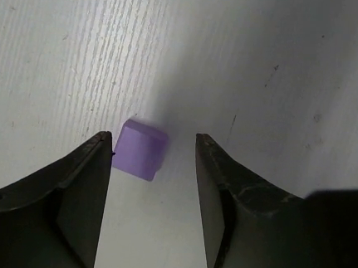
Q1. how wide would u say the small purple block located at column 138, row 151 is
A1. approx. 1.2 inches

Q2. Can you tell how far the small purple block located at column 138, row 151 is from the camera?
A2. approx. 8.0 inches

